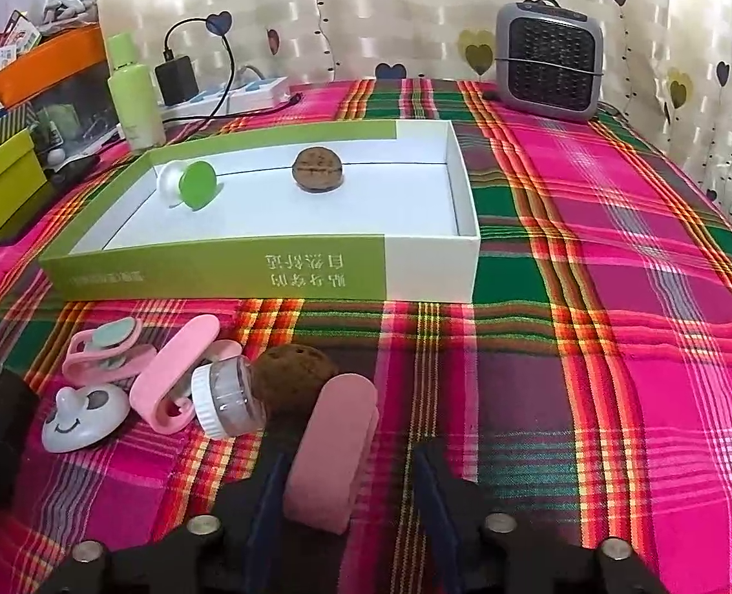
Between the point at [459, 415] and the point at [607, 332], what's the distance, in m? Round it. 0.08 meters.
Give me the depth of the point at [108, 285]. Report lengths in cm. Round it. 19 centimeters.
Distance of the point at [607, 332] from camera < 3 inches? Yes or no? No.
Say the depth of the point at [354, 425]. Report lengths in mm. 110 millimeters.
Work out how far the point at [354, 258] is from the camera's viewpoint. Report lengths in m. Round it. 0.16 meters.
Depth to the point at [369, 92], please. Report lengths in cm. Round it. 46 centimeters.
